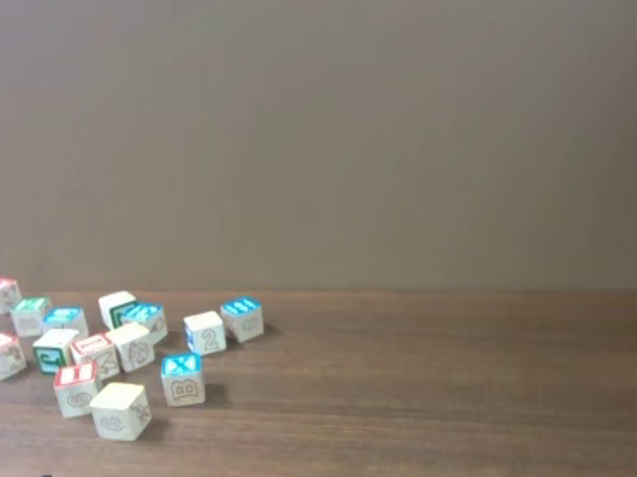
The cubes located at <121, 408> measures 4.1cm across.
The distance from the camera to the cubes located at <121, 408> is 39.6cm.
